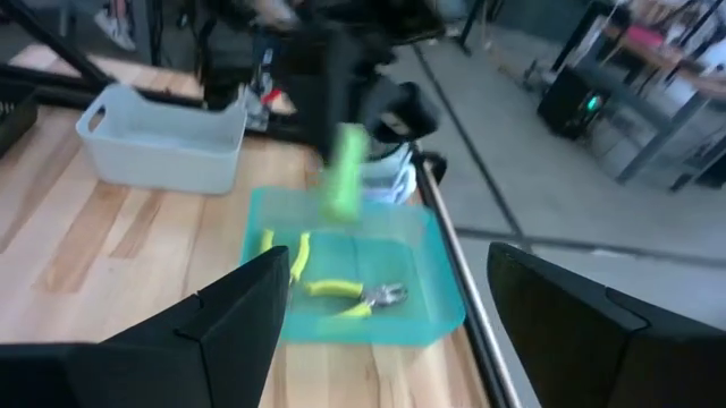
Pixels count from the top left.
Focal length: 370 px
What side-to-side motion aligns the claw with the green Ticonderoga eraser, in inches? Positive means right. -0.8
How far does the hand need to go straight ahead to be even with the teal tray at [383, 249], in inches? 15.3
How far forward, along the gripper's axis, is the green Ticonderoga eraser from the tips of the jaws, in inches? 3.6
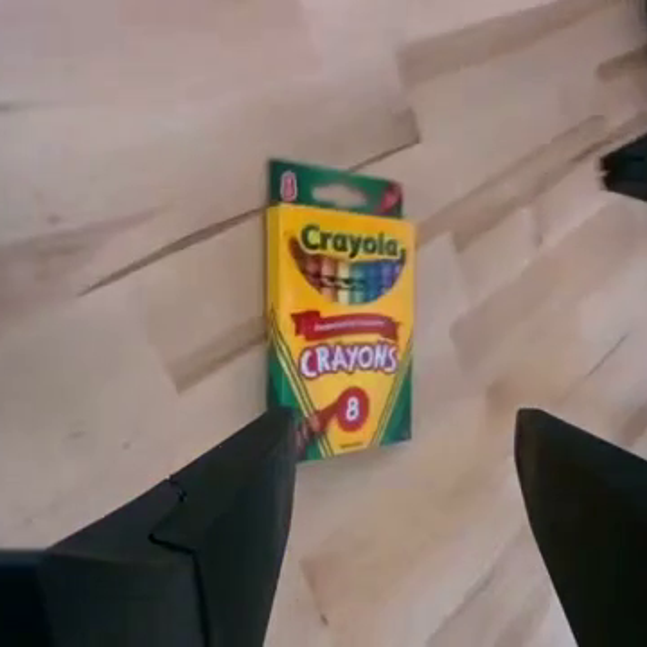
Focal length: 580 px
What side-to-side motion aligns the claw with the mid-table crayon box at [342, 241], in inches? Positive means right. -0.6
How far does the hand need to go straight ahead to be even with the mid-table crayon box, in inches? 5.1
